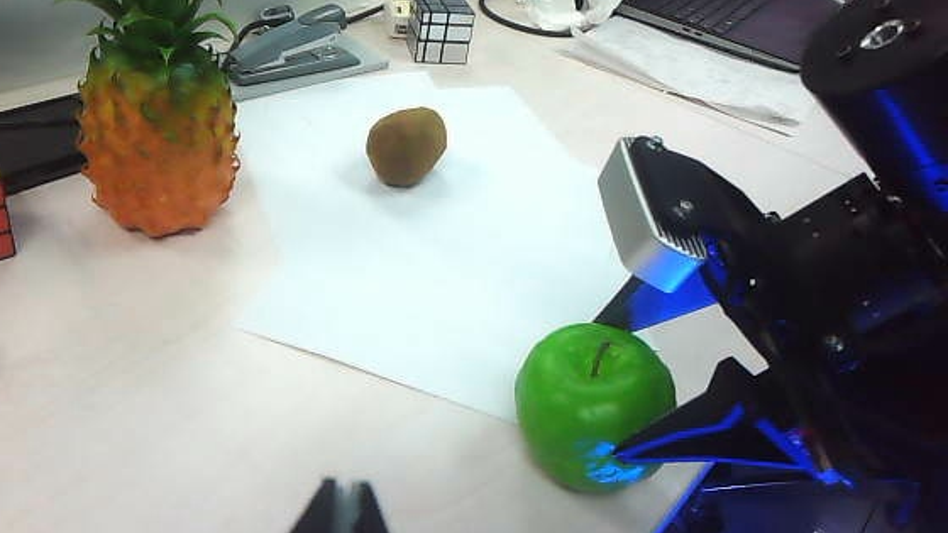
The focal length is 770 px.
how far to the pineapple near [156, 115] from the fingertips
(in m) Close to 0.410 m.
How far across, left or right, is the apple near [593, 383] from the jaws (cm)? Should be 9.0 cm to the right.
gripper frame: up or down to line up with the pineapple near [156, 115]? Go down.
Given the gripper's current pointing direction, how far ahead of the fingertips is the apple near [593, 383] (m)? 0.215 m or so.
